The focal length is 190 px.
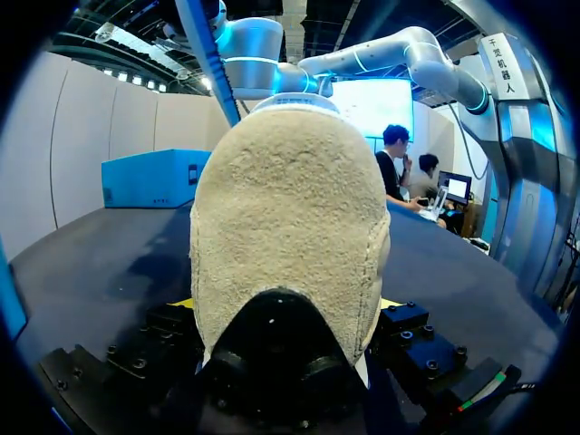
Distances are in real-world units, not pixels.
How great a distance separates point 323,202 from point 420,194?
202.8 cm

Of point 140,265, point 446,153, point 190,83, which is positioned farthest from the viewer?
point 190,83

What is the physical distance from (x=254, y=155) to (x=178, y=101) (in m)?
2.901

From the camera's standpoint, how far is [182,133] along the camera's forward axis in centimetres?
217.6

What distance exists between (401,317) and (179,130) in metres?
2.884

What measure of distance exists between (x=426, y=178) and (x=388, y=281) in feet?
6.870

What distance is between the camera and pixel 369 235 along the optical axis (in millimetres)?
62

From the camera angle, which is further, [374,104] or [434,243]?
[374,104]

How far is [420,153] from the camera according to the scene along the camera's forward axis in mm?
1904

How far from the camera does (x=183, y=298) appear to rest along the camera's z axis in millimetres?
136

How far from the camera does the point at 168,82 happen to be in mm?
4135

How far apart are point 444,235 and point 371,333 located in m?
0.386

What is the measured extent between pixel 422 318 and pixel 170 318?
0.108 meters

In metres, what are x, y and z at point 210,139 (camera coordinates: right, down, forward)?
(-1.139, -1.223, 2.475)

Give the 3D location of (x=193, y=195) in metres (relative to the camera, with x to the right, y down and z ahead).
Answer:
(-0.264, -0.075, 0.487)

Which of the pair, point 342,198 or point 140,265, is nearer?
point 342,198

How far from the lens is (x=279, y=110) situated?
59 mm

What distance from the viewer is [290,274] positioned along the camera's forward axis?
0.194ft

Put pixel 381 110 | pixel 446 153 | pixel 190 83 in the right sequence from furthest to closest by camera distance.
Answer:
pixel 190 83, pixel 446 153, pixel 381 110

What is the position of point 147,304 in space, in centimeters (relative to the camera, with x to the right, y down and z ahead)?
(-11.8, 6.9, 11.7)

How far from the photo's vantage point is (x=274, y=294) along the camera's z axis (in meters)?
0.056

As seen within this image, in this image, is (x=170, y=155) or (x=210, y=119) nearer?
(x=170, y=155)

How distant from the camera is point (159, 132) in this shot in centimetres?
190.2
